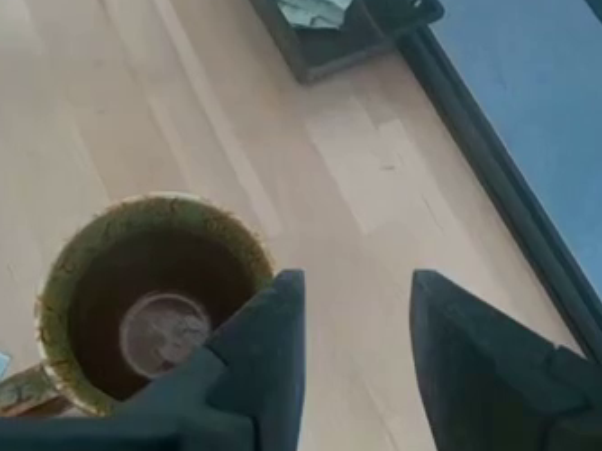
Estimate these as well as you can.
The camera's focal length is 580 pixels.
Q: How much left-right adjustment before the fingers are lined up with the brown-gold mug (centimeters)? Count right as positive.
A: -7.9
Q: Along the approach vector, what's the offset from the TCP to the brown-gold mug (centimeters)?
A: 18.2
